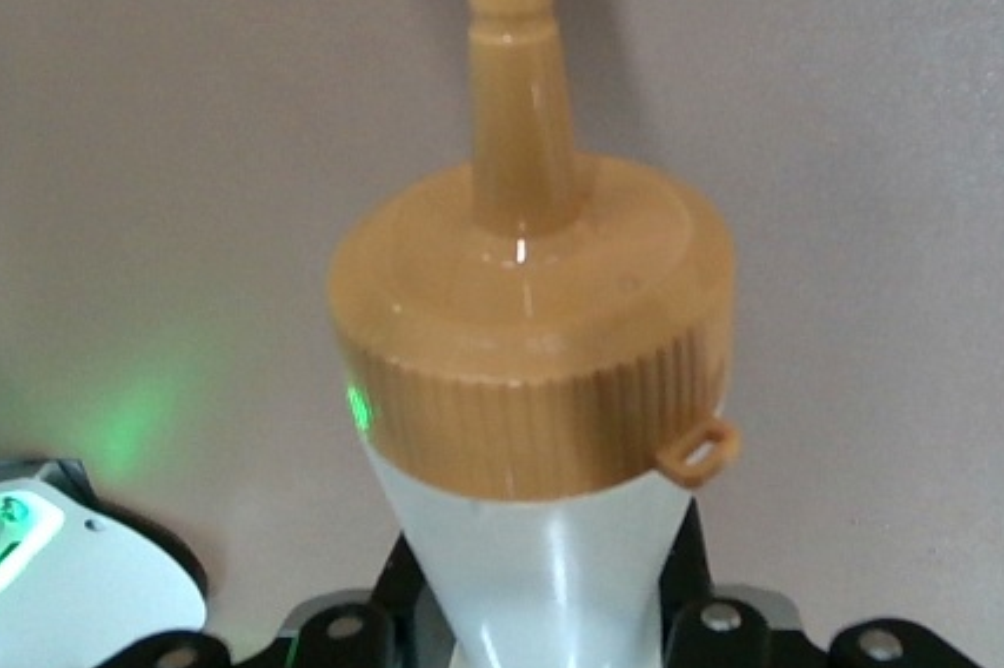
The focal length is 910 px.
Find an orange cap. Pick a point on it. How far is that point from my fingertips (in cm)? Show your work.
Where the fingertips would meet: pixel (557, 539), depth ≈ 16.4 cm
Orange cap: pixel (530, 304), depth ≈ 10.5 cm
Ahead = object depth - fingertip depth = 10.5 - 16.4 = -5.9 cm
Right of the fingertips ≈ 0.1 cm
Down from the fingertips ≈ -4.9 cm
Straight-line distance = √(ahead² + right² + down²) = √((-5.9)² + 0.1² + (-4.9)²) = 7.7 cm
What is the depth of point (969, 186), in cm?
33.2
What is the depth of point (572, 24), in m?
0.33
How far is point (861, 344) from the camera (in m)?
0.38
